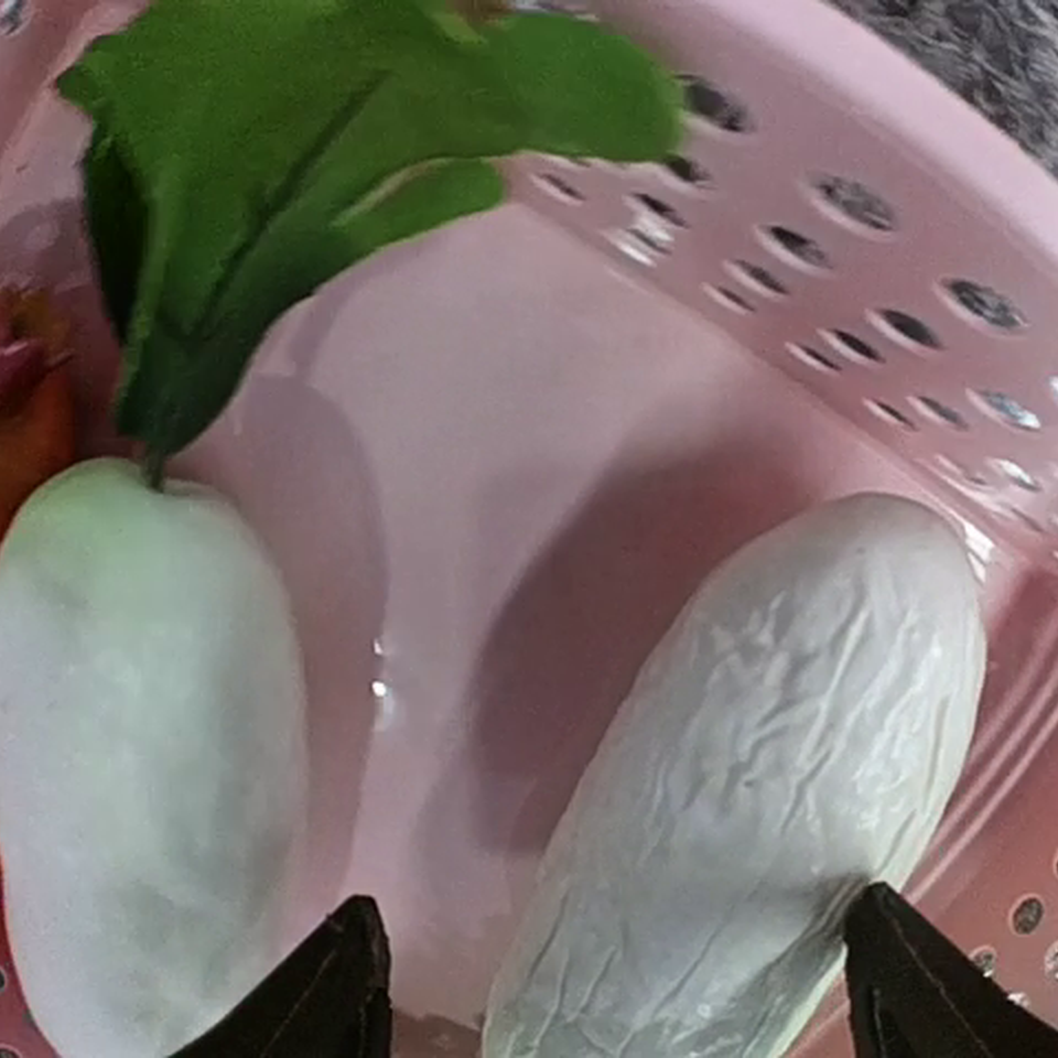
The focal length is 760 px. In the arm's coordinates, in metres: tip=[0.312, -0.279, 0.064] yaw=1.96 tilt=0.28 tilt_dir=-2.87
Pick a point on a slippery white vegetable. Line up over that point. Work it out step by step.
Slippery white vegetable: at (754, 752)
Spot straight below the gripper: (620, 932)
Gap right in the image ≈ 0.016 m
Gap up in the image ≈ 0.028 m
Image right, in the arm's axes = (cos(yaw), sin(yaw)) = (cos(1.96), sin(1.96)) = (-0.379, 0.925)
Image up, in the arm's axes = (-sin(yaw), cos(yaw)) = (-0.925, -0.379)
Move = gap right × image right + gap up × image up = 0.016 × (-0.379, 0.925) + 0.028 × (-0.925, -0.379) = (-0.032, 0.004) m
Goal = tip + move = (0.312, -0.279) + (-0.032, 0.004) = (0.280, -0.275) m
Length of the move = √((-0.032)² + 0.004²) = 0.032 m
Lined up to begin with (within 0.02 m)? 0.032 ≥ 0.02, so no
